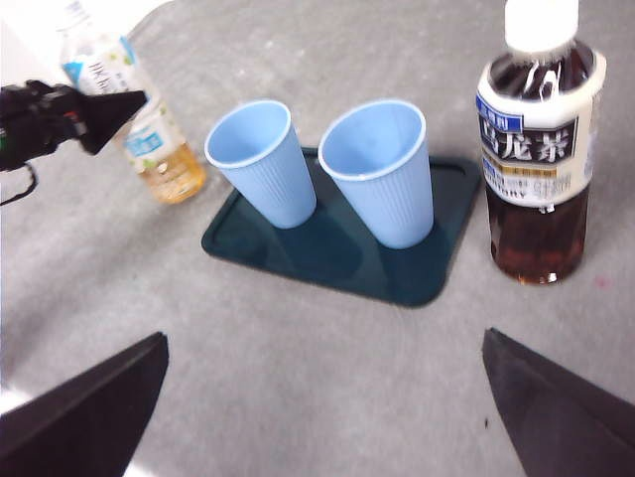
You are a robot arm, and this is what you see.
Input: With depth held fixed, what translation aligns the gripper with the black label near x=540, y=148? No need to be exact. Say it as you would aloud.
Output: eleven centimetres to the right, three centimetres up
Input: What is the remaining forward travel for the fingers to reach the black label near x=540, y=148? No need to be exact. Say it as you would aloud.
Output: thirteen centimetres
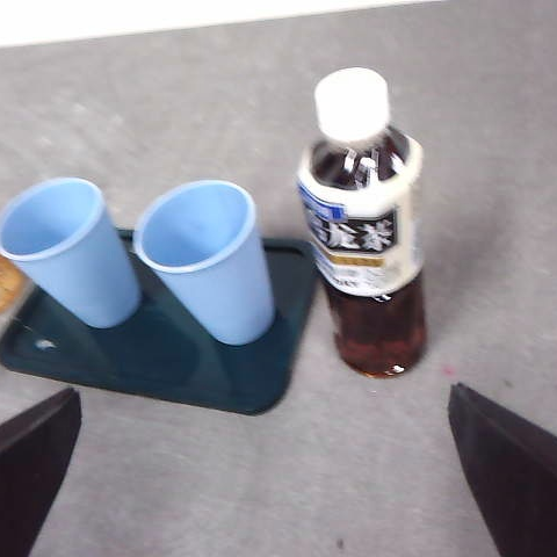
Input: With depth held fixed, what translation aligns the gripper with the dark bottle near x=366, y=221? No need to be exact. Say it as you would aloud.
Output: five centimetres to the right, one centimetre up
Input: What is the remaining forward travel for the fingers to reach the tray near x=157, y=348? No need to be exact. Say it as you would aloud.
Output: twenty-seven centimetres
